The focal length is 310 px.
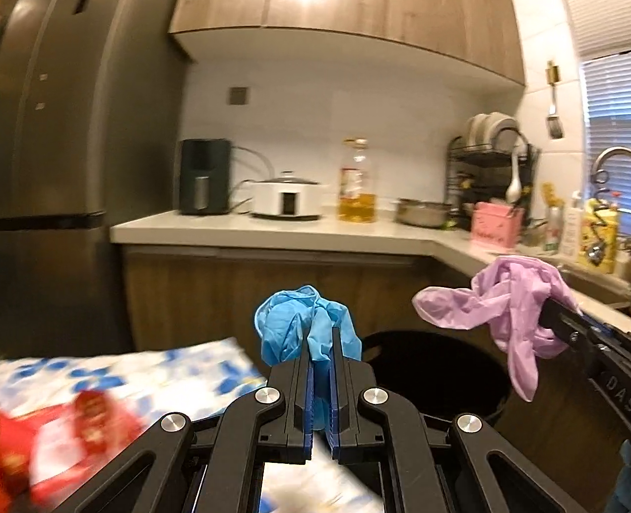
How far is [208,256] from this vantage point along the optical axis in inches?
32.65

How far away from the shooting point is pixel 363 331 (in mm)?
926

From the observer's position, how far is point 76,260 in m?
0.66

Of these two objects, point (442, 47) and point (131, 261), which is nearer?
point (131, 261)

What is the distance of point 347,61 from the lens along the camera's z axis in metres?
1.17

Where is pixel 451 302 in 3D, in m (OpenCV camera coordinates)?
(0.078, 0.026, 0.160)

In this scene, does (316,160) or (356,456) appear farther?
(316,160)

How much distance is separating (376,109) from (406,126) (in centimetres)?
16.7

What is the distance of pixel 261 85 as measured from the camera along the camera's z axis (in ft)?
4.03

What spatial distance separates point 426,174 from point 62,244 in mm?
1524

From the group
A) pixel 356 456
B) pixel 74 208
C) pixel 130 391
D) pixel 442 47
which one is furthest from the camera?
pixel 442 47

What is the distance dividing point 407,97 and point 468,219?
2.160ft

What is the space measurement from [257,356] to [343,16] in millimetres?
1251

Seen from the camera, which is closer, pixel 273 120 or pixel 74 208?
pixel 74 208

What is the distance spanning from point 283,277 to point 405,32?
1024 mm

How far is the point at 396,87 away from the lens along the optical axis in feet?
4.17

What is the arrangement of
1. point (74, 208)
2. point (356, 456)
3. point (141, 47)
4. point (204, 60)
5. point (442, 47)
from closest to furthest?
point (356, 456)
point (74, 208)
point (141, 47)
point (442, 47)
point (204, 60)

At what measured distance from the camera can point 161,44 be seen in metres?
0.82

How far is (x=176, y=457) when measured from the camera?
0.05m

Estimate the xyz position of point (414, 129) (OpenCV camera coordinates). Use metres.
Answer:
(0.482, -0.622, 1.332)

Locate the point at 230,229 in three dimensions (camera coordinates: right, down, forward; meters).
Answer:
(-0.233, -0.073, 0.807)

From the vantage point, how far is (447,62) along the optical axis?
3.239 feet

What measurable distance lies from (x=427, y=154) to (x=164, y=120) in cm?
121.6
